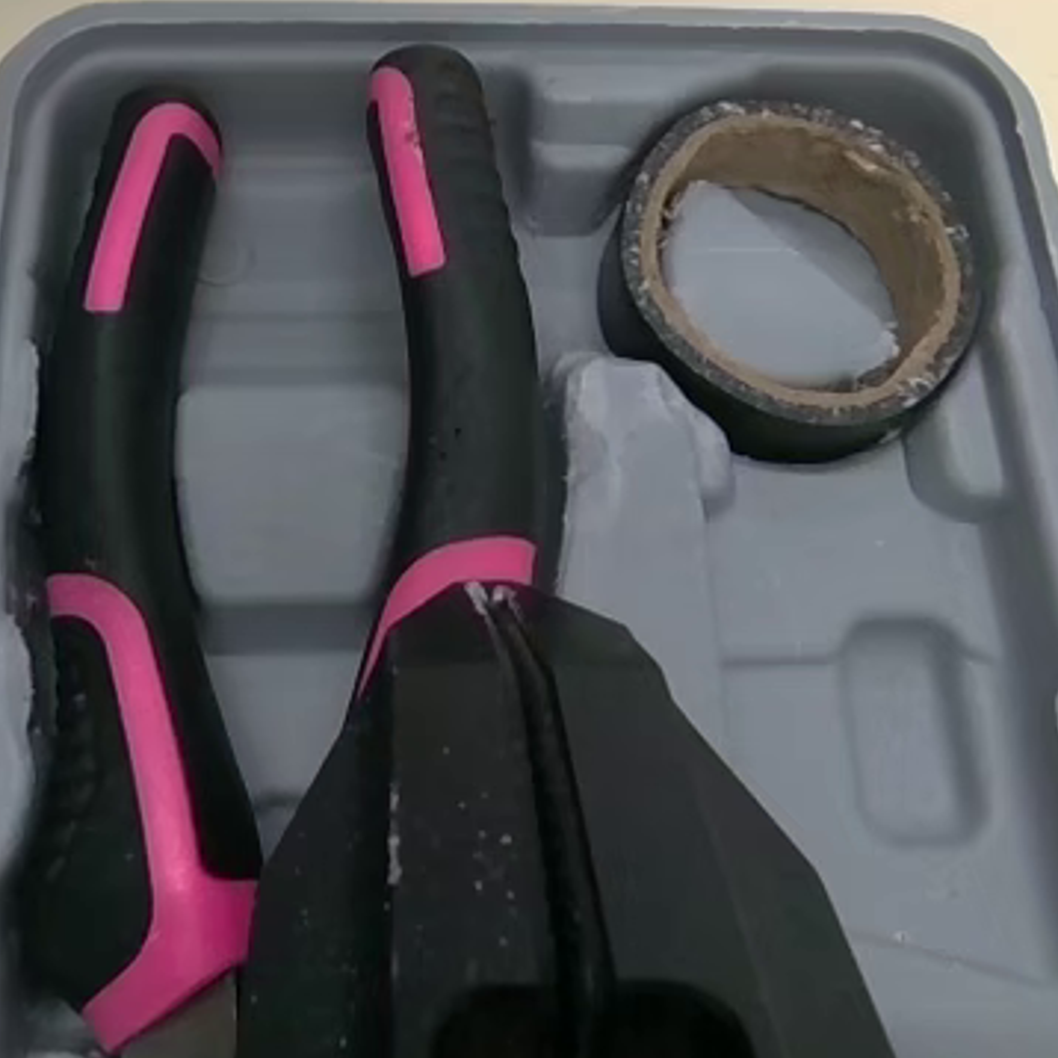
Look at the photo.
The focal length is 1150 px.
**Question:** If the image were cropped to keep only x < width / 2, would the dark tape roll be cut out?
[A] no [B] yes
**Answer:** B

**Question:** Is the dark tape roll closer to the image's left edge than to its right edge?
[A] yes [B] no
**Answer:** B

